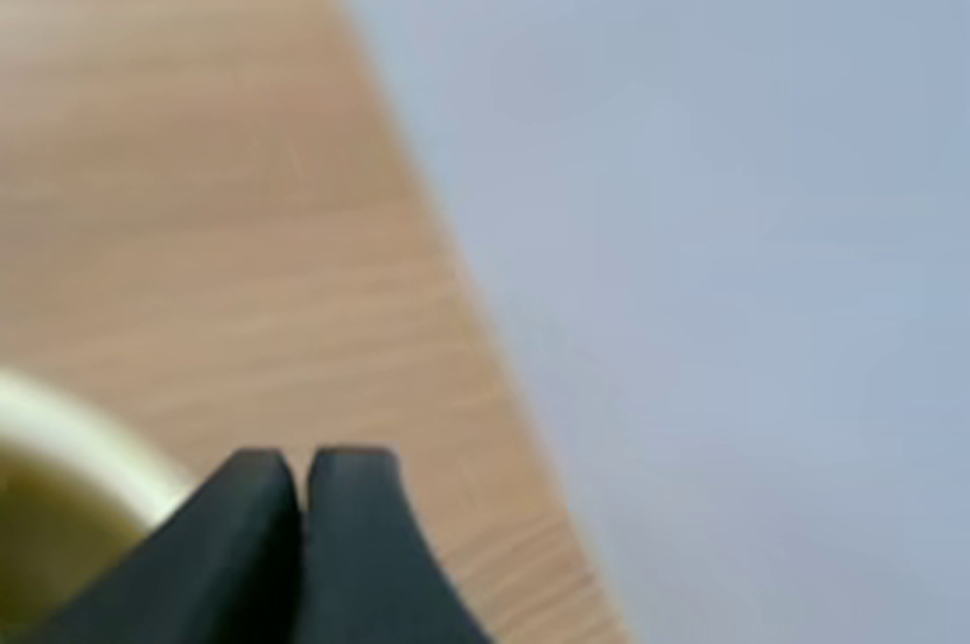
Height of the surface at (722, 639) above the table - 4 cm
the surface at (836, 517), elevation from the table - 9 cm
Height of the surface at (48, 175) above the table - 0 cm
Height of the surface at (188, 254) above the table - 0 cm
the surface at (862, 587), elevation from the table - 9 cm
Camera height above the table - 30 cm
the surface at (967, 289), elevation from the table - 15 cm
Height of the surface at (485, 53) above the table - 5 cm
